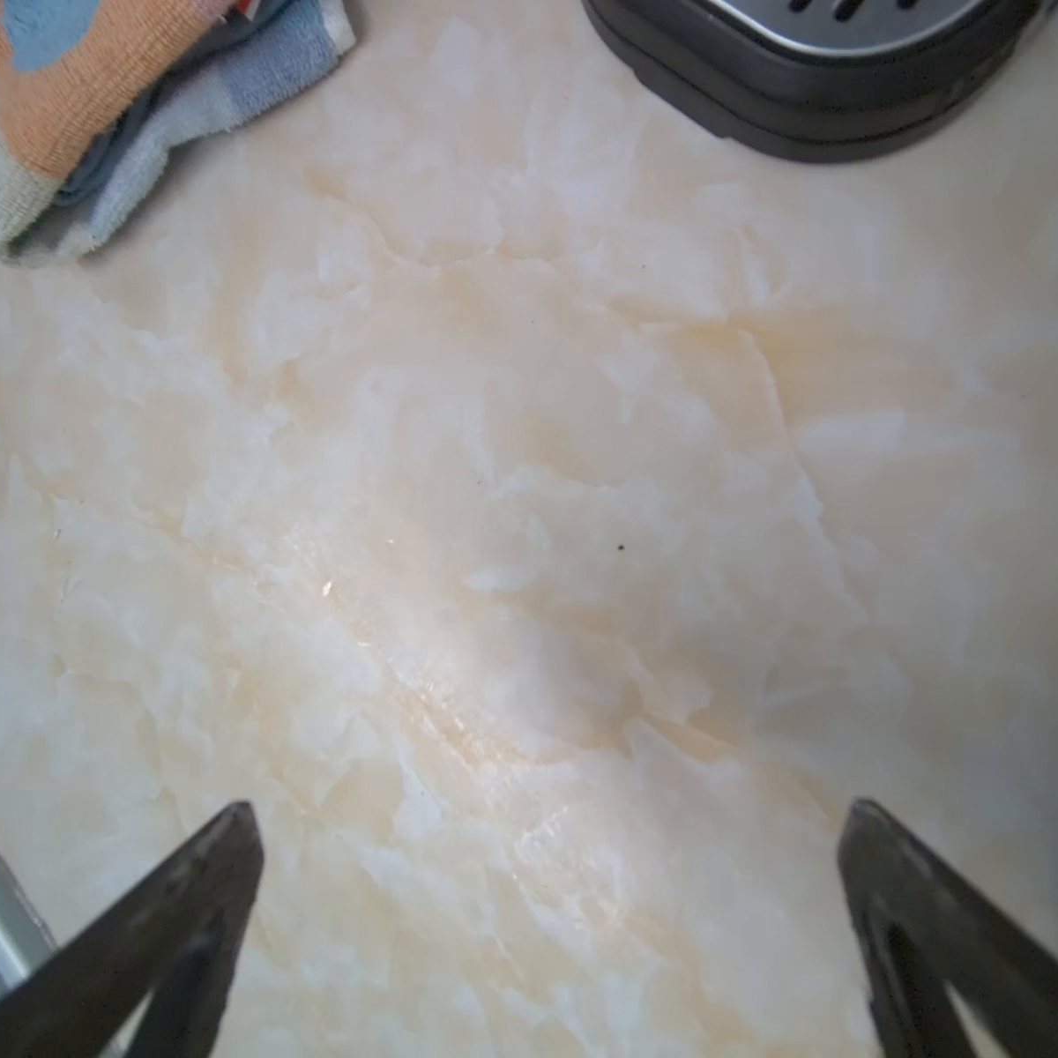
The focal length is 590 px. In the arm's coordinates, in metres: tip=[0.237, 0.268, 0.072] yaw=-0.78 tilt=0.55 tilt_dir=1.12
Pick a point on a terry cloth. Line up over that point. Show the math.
Terry cloth: pixel (31, 75)
Where the gripper would land: (599, 725)
Offset right in the picture ≈ -0.151 m
Offset up in the picture ≈ 0.161 m
Picture right, in the arm's axes = (cos(yaw), sin(yaw)) = (cos(-0.78), sin(-0.78)) = (0.711, -0.703)
Picture up, in the arm's axes = (-sin(yaw), cos(yaw)) = (0.703, 0.711)
Move = offset right × picture right + offset up × picture up = -0.151 × (0.711, -0.703) + 0.161 × (0.703, 0.711) = (0.006, 0.221) m
New position = tip + move = (0.237, 0.268) + (0.006, 0.221) = (0.243, 0.489) m
Length of the move = √(0.006² + 0.221²) = 0.221 m
Already lined up (within 0.02 m)? 0.221 ≥ 0.02, so no
